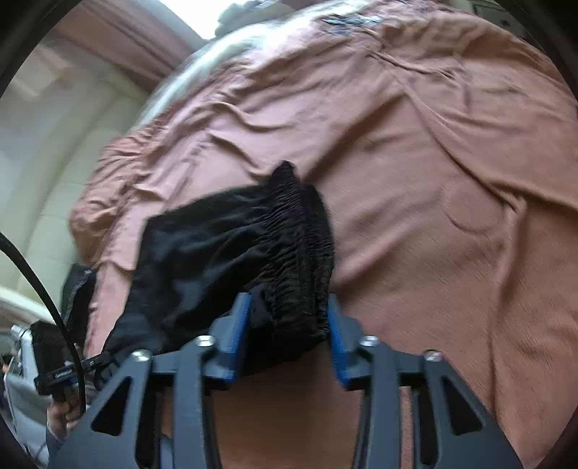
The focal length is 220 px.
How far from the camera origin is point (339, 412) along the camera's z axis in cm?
13.2

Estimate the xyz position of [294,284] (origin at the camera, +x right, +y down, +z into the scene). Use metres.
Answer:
(0.005, 0.019, 0.126)

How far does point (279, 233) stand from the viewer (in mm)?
152

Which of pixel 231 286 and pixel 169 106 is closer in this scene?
pixel 231 286

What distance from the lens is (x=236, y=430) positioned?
160 millimetres

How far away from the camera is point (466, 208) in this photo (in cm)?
13.9

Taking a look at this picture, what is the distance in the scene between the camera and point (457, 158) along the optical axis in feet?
0.502

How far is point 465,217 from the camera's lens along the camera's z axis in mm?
138

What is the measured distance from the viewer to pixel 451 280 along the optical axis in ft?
0.428

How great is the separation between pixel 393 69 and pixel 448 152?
18.0 centimetres

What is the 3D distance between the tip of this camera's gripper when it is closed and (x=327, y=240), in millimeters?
59

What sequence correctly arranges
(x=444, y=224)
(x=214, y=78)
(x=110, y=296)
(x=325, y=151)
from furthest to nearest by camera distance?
(x=214, y=78) → (x=110, y=296) → (x=325, y=151) → (x=444, y=224)

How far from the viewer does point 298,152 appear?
24.9 centimetres

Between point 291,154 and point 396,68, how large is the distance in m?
0.215

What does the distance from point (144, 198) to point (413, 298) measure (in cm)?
64.2

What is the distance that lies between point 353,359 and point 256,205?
0.144 m

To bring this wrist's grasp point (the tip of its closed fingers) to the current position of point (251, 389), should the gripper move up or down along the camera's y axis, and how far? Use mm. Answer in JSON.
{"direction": "down", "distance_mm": 79}

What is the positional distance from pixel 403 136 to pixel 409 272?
137 mm

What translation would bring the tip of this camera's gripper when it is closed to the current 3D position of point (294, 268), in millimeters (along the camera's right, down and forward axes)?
(4, -26, 3)

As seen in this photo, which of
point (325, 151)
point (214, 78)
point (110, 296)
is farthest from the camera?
point (214, 78)

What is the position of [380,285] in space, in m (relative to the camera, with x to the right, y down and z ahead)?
(0.068, 0.025, 0.158)

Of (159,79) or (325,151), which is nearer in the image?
(325,151)

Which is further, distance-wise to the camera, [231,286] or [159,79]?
[159,79]

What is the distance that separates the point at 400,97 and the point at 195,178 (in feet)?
1.139

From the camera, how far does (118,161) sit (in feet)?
2.633

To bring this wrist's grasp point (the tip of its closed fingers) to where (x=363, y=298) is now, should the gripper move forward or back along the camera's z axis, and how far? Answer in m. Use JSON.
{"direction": "forward", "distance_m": 0.031}

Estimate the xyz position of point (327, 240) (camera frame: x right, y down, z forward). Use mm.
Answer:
(28, -7, 158)
